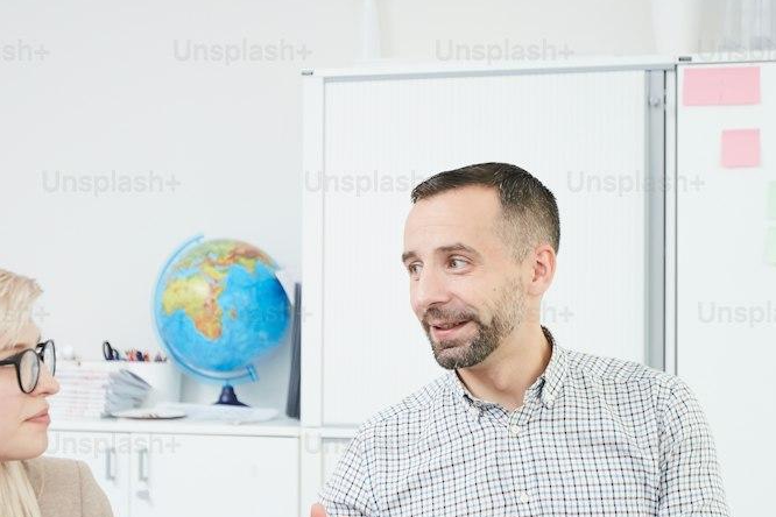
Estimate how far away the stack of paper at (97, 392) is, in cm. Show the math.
Endpoints: (57, 392), (152, 393)
Actual size ≈ 25.4 cm
Size in pixels = sqrt((152 - 57)^2 + (393 - 392)^2) = 95 px
Focal length ≈ 1430 px
Depth = focal length * actual size / size in pixels = 1430 * 25.4 / 95 = 382.3 cm
